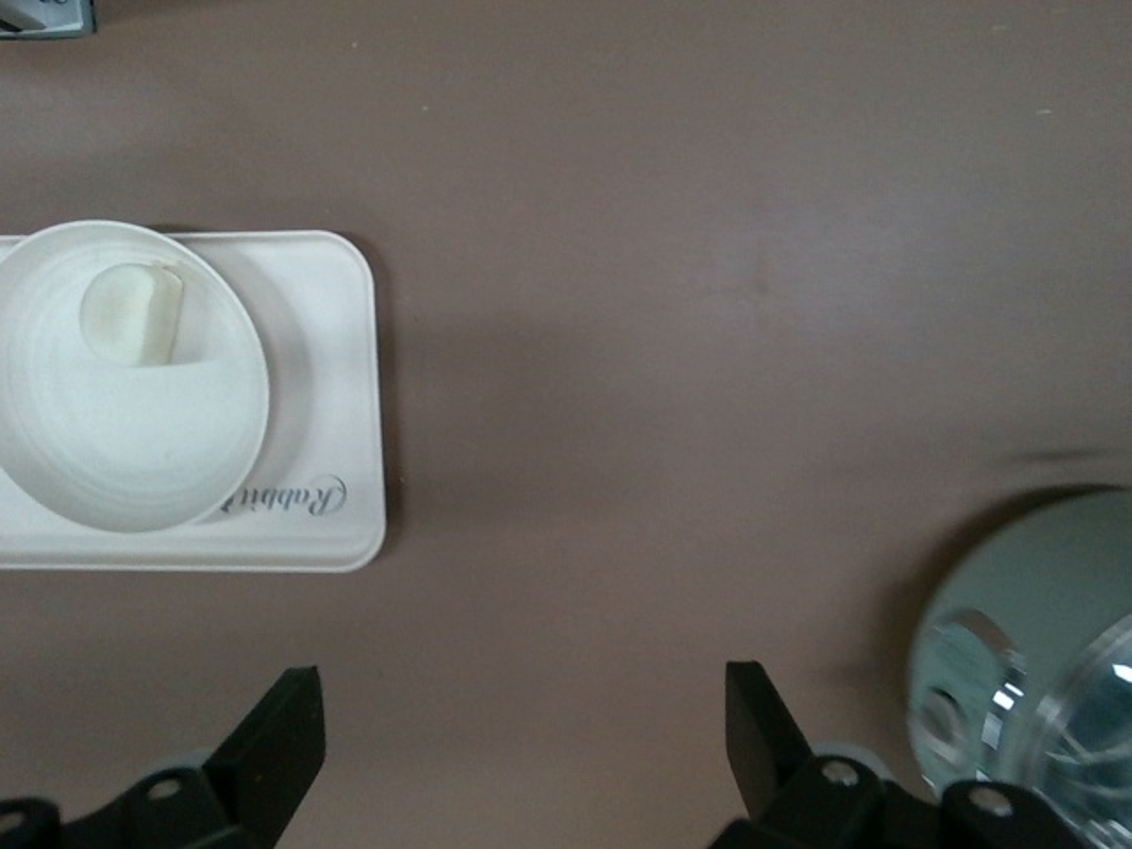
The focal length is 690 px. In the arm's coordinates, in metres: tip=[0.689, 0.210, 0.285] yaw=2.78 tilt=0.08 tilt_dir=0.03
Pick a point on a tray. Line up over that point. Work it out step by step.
Tray: at (336, 443)
Spot straight below the gripper: (582, 454)
Gap right in the image: about -0.161 m
Gap up in the image: about 0.008 m
Image right, in the arm's axes = (cos(yaw), sin(yaw)) = (cos(2.78), sin(2.78)) = (-0.935, 0.354)
Image up, in the arm's axes = (-sin(yaw), cos(yaw)) = (-0.354, -0.935)
Move = gap right * image right + gap up * image up = -0.161 * (-0.935, 0.354) + 0.008 * (-0.354, -0.935) = (0.148, -0.064) m
Target = tip + move = (0.689, 0.210) + (0.148, -0.064) = (0.837, 0.146) m
Distance to move = sqrt(0.148^2 + (-0.064)^2) = 0.161 m
Lined up already (within 0.02 m)? 0.161 >= 0.02, so no
